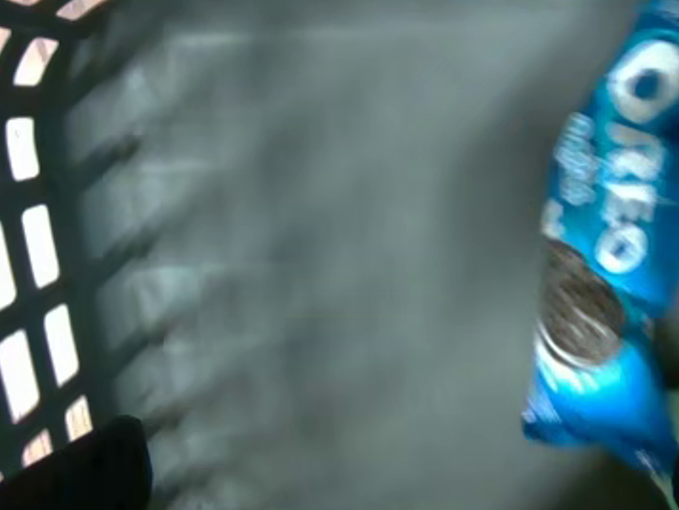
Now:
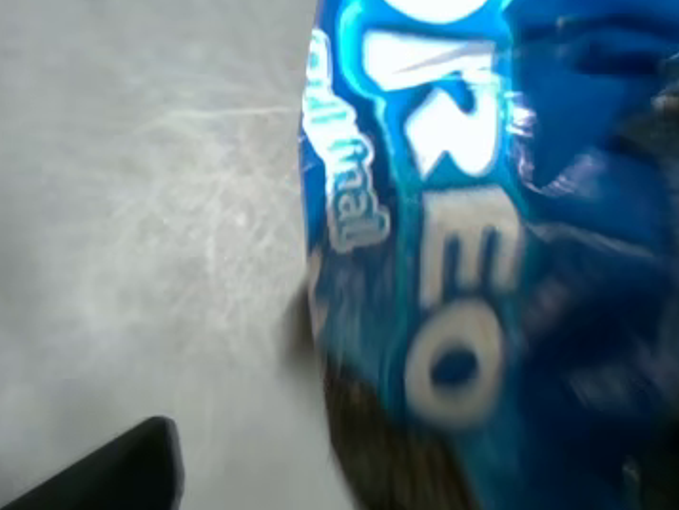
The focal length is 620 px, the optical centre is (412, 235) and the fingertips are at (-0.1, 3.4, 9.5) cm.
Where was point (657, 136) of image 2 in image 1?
out of view
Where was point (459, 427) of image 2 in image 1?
[619, 272]
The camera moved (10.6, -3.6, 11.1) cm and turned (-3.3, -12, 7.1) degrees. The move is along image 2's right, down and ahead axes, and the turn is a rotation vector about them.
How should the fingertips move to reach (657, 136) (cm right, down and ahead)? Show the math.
Match in image 1: out of view, so can't triangulate
Depth by eye: about 7.7 cm
Right of the camera = (x - centre x) * depth / focal length = (657 - 412) * 7.7 / 620 = 3.0 cm
Down from the camera = (y - centre y) * depth / focal length = (136 - 235) * 7.7 / 620 = -1.2 cm
From the fingertips = (right, down, depth) - fingertips = (3.0, -1.2, 7.7) - (-0.1, 3.4, 9.5) = (3.1, -4.6, -1.8) cm
Between the fingers? no
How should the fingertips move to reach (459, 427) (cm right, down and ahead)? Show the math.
Match in image 1: (619, 272)
Lens distortion: small
Without the rotation = (619, 272) rotated by (3.3, 12, -7.1) degrees = (777, 201)
Shift in x = 777 - 459 = 318 px
Pixels from centre = 777 - 412 = 365 px
Depth = (focal length * move right - pixels from centre * move ahead) / shift = (620 * 10.6 - 365 * 11.1) / 318 = (6572 - 4051.5) / 318 = 2520.5 / 318 = 7.9 cm
Right of the camera = (x - centre x) * depth / focal length = (459 - 412) * 7.9 / 620 = 0.6 cm
Down from the camera = (y - centre y) * depth / focal length = (427 - 235) * 7.9 / 620 = 2.4 cm
From the fingertips = (right, down, depth) - fingertips = (0.6, 2.4, 7.9) - (-0.1, 3.4, 9.5) = (0.7, -1.0, -1.6) cm
Between the fingers? maybe
